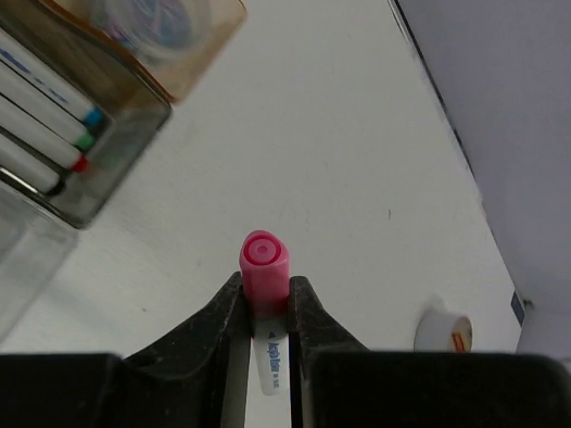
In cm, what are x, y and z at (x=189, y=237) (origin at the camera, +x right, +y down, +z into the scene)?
(-7.0, 1.7, 31.1)

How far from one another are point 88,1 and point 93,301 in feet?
0.573

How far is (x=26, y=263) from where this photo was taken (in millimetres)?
239

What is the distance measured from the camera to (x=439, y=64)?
55.5 cm

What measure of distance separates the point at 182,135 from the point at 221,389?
9.89 inches

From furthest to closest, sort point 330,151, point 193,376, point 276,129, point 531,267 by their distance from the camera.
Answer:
point 531,267 > point 330,151 > point 276,129 > point 193,376

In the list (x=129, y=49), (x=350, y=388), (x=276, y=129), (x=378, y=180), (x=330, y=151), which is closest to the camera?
(x=350, y=388)

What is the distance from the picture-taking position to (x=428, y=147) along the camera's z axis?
55.2 cm

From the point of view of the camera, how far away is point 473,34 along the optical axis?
50.0cm

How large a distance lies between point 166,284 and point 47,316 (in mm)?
78

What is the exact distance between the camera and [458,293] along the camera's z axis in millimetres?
646

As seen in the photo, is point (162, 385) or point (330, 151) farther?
point (330, 151)

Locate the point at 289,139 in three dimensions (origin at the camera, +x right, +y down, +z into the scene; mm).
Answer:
(3, -65, 377)

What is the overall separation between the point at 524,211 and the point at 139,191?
2.123 ft

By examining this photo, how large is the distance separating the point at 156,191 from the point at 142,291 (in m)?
0.069

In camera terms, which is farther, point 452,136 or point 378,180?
point 452,136

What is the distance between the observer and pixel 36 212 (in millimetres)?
232

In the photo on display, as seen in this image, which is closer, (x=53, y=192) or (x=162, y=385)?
(x=162, y=385)

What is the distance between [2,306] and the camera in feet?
0.758

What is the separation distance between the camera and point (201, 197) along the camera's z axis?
31.8 cm

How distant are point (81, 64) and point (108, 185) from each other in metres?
0.074

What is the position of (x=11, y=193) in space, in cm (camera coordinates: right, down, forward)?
(-14.8, -1.1, 22.9)

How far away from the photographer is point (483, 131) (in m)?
0.610
